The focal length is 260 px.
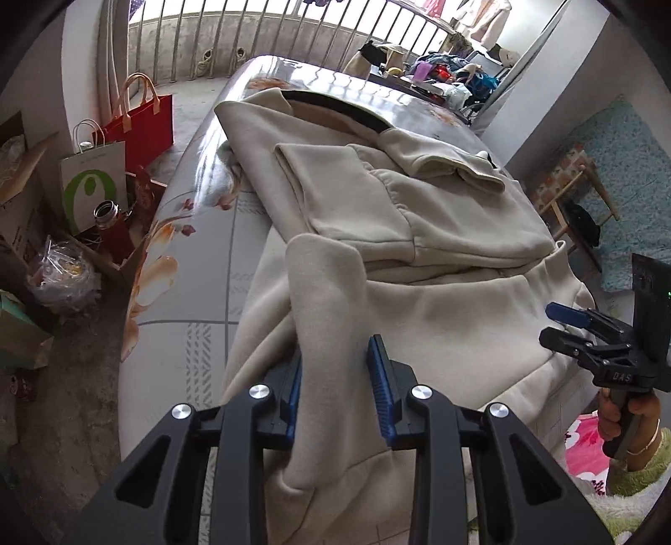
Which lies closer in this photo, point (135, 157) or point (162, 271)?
point (162, 271)

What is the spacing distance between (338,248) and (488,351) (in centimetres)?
13.0

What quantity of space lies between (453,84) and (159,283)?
1.608m

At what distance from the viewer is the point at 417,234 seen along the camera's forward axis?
0.539 ft

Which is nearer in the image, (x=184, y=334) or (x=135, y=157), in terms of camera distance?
(x=184, y=334)

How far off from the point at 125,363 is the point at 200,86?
77.34 inches

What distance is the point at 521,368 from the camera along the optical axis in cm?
14.9

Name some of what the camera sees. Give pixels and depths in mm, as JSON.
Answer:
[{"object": "bed", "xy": [189, 294], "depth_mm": 122}]

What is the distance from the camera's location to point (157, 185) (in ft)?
1.904

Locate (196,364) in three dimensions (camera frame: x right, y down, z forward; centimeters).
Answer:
(-6.6, 4.0, 10.6)

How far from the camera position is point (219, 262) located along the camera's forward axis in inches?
5.36

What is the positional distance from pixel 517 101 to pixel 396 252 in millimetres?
1787

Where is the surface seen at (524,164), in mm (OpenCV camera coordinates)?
(1276, -791, 1263)

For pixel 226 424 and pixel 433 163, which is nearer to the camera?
pixel 226 424

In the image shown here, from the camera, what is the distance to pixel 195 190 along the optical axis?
6.26 inches

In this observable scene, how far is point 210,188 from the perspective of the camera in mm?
162

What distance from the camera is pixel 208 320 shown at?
0.118m

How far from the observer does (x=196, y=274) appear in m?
0.129
